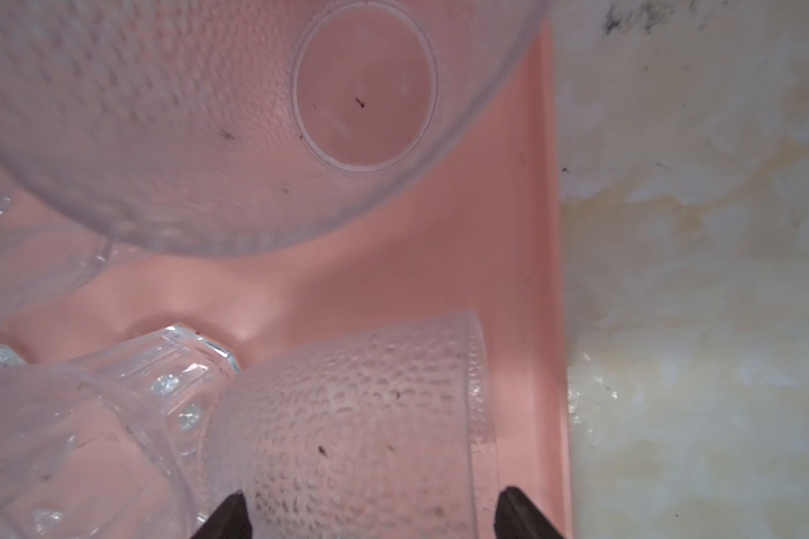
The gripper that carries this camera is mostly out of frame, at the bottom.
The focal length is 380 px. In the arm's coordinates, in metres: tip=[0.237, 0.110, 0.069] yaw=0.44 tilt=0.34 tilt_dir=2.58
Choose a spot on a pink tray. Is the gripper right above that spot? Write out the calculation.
Pink tray: at (458, 245)
Where the gripper would land: (396, 402)
Gap right in the image ≈ 0.022 m
Gap up in the image ≈ 0.058 m
Image right, in the arm's axes = (cos(yaw), sin(yaw)) = (cos(0.44), sin(0.44)) = (0.905, 0.426)
Image up, in the arm's axes = (-sin(yaw), cos(yaw)) = (-0.426, 0.905)
Move = gap right × image right + gap up × image up = 0.022 × (0.905, 0.426) + 0.058 × (-0.426, 0.905) = (-0.005, 0.062) m
Goal = tip + move = (0.237, 0.110) + (-0.005, 0.062) = (0.232, 0.172) m
Distance to move = √((-0.005)² + 0.062²) = 0.062 m
Lined up (within 0.02 m)? 0.062 ≥ 0.02, so no
